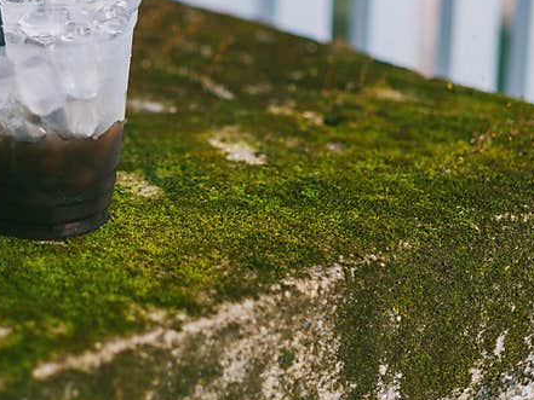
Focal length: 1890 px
The ice cube located at [36, 80] — real length? Answer: About 3.1 centimeters.
